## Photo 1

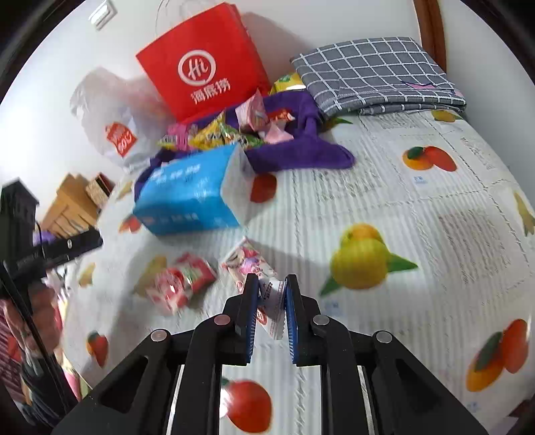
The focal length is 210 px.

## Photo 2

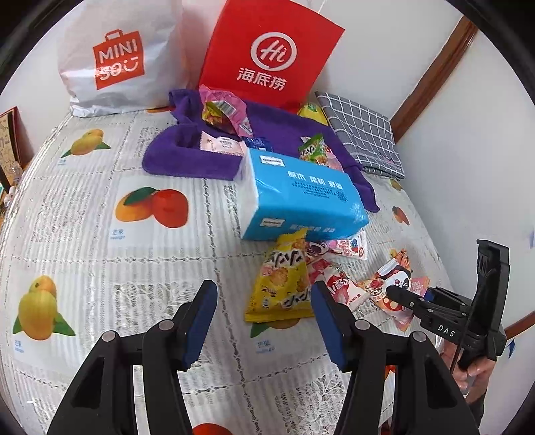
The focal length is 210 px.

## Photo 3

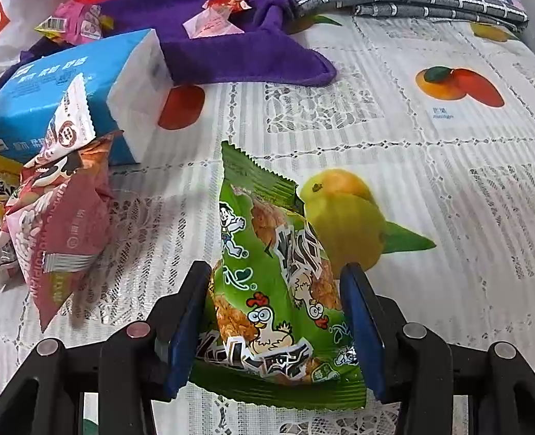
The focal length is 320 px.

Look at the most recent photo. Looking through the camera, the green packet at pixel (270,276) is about 3.5 inches away.
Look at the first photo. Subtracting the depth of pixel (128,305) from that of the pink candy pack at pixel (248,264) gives -2.0 inches.
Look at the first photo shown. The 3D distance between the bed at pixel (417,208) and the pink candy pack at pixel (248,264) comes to 6.8 inches.
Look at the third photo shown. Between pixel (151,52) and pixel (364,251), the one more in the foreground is pixel (364,251).
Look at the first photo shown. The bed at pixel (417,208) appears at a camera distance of 6.7 inches.
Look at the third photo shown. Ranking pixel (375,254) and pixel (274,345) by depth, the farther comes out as pixel (375,254).
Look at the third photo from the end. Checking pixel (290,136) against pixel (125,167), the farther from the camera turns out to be pixel (125,167).
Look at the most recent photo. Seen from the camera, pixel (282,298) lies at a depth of 3.5 inches.
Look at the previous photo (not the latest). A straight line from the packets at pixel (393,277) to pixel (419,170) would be 24.2 inches long.
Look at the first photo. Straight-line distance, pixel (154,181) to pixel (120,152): 13.4 inches.
